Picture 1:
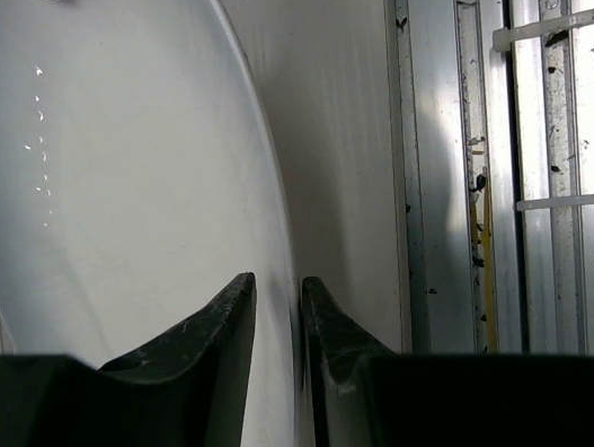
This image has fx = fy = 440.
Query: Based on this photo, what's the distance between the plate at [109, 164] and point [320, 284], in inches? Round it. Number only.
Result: 5
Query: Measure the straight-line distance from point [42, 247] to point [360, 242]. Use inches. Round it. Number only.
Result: 6
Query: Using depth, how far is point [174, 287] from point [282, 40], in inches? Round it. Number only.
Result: 5
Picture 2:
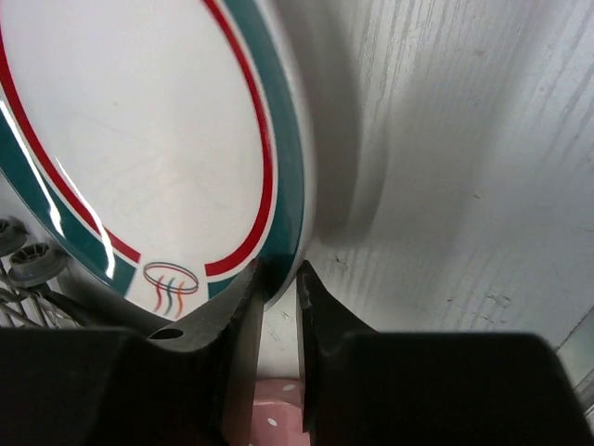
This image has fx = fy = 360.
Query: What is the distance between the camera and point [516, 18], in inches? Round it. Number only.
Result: 4
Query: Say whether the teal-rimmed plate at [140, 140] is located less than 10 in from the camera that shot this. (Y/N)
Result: Y
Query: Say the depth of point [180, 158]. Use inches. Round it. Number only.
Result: 6
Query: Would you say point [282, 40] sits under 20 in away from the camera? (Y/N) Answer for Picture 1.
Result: Y
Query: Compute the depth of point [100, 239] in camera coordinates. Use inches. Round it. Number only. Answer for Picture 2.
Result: 8
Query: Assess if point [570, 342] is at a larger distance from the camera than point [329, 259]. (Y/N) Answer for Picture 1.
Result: N
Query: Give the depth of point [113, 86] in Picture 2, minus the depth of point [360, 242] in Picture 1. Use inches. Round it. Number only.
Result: -2
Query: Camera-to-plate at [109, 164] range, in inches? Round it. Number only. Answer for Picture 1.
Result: 8
